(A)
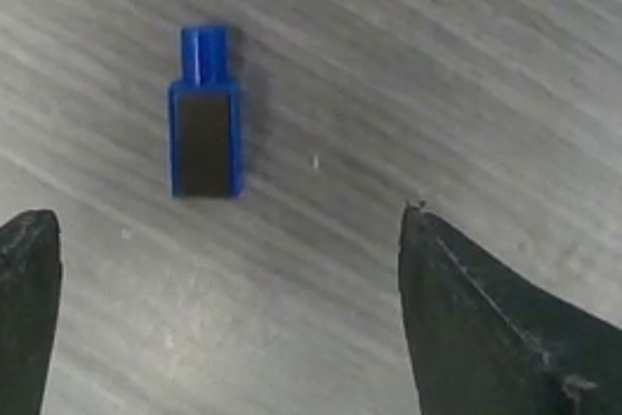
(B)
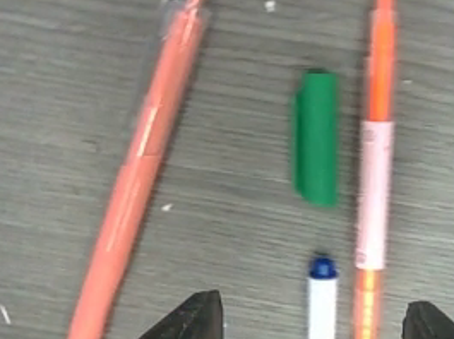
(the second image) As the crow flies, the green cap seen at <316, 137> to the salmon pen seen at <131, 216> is 6 cm.
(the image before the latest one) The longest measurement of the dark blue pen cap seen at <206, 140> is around 3 cm.
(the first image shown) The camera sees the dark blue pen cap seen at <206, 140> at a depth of 18 cm.
